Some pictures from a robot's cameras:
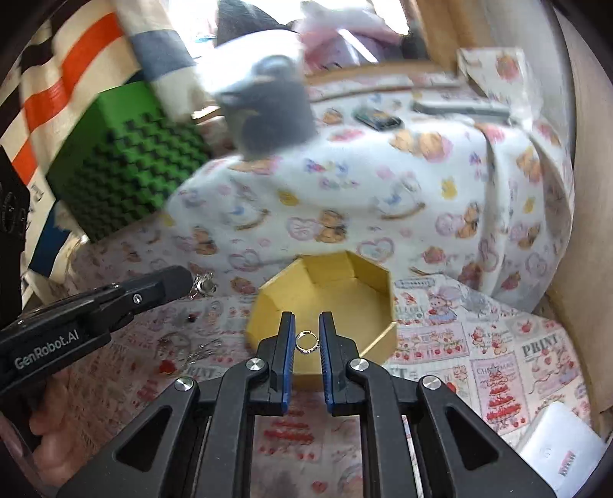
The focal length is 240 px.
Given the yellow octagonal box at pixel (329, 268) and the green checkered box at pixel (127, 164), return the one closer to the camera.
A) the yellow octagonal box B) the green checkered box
B
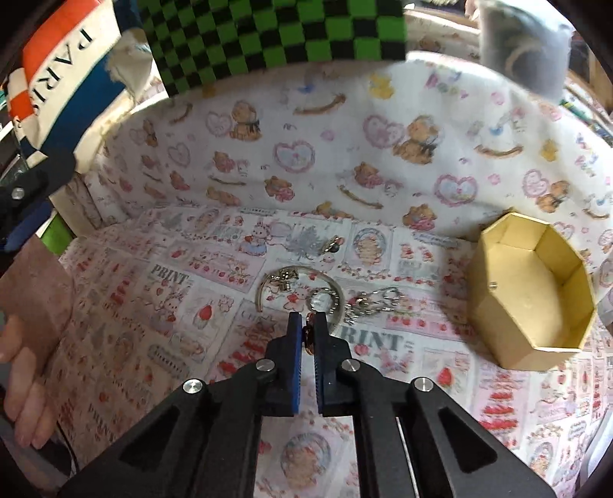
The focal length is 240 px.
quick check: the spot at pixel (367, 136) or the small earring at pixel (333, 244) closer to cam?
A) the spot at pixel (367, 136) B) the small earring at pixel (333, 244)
A
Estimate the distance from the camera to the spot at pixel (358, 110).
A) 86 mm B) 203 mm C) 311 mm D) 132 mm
D
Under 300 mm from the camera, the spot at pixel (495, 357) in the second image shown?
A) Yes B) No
A
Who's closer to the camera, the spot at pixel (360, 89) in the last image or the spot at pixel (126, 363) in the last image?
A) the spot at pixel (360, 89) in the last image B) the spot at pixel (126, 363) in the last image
A
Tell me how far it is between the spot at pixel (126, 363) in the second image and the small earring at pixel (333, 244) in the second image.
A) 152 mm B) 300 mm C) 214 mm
C
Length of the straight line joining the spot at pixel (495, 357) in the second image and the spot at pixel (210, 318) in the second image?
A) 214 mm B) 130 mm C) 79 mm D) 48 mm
A
